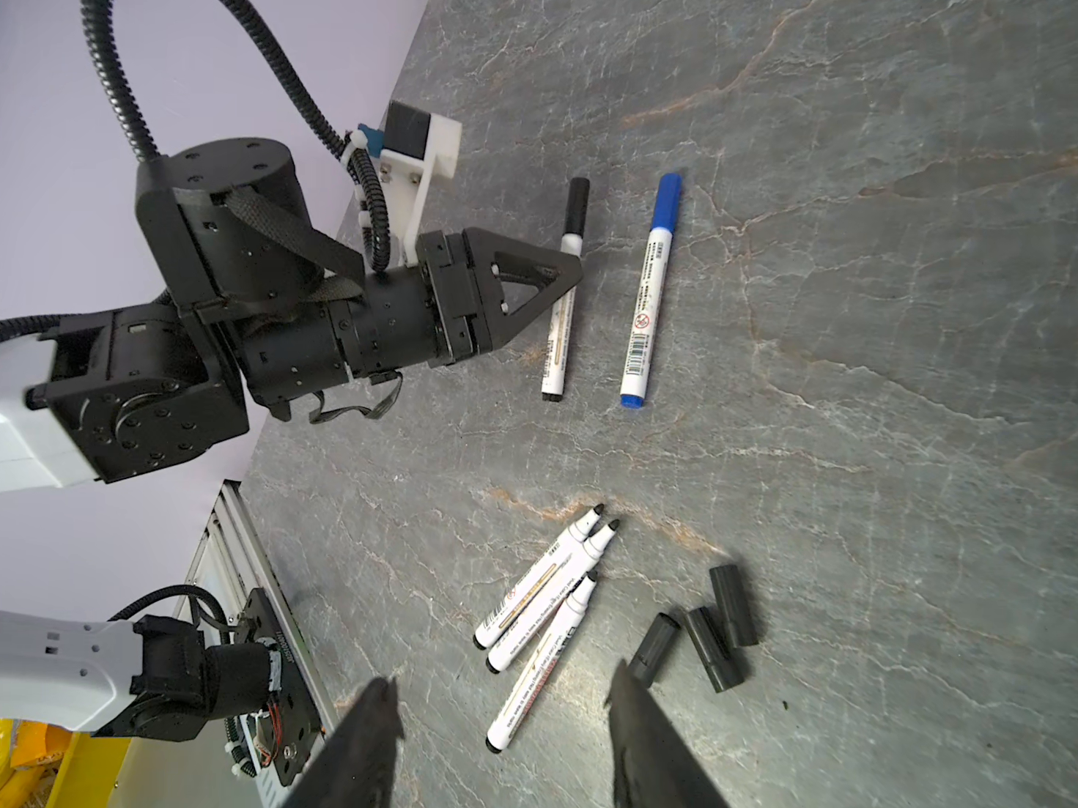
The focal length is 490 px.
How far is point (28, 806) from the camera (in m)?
0.718
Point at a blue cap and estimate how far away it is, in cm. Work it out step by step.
Position in the image: (667, 193)
Endpoints: (663, 228), (672, 173)
Span in the image = sqrt((672 - 663)^2 + (228 - 173)^2) = 56 px
Real span: about 3.4 cm
Distance from the camera = focal length * real span / span in the image = 490 * 3.4 / 56 = 29.8 cm
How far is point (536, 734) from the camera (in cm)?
29.8
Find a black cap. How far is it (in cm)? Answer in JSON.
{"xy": [726, 581], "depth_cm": 23.5}
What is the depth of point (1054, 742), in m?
0.166
